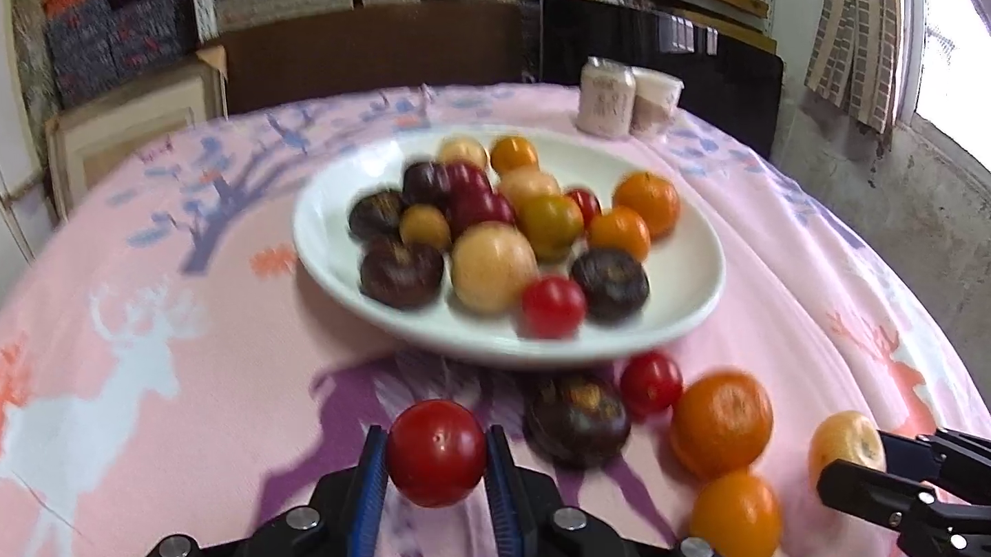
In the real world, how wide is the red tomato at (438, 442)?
27 millimetres.
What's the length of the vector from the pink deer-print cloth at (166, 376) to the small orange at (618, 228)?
250 millimetres.
